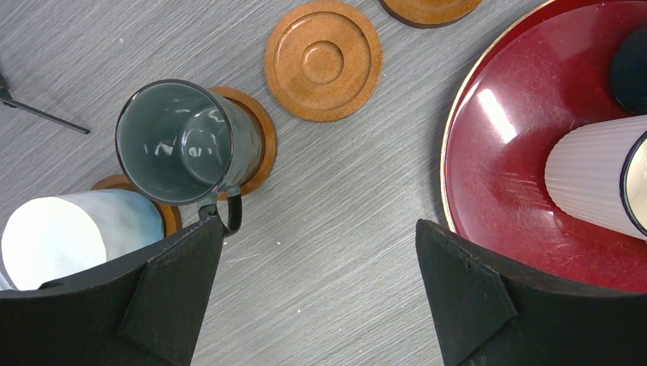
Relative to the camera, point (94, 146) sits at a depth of 13.5 in.
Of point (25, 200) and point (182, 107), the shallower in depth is point (182, 107).
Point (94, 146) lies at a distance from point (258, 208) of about 7.4 in.
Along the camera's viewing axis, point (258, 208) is 13.0 in out.
